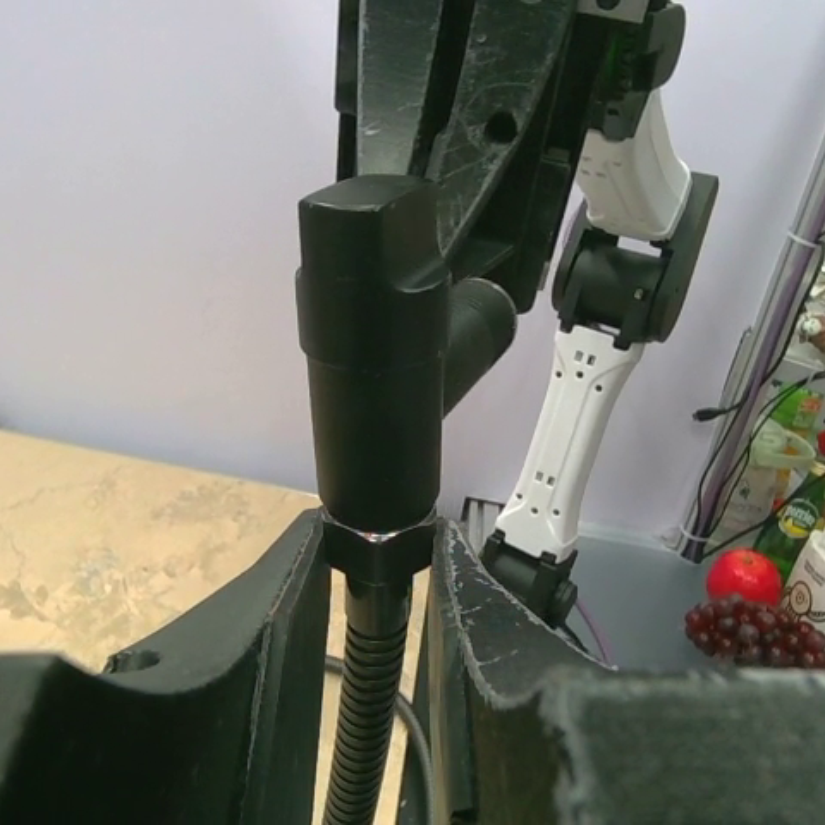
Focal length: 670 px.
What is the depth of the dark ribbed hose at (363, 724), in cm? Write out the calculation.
True size ≈ 1.1 cm
Opposite edges: (339, 722), (392, 728)
Apparent size = √((392 - 339)² + (728 - 722)²) = 53 px
Depth = focal length · true size / apparent size = 670 · 1.1 / 53 = 13.9 cm
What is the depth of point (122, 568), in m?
0.696
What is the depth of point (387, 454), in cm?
11.6
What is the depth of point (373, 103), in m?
0.165
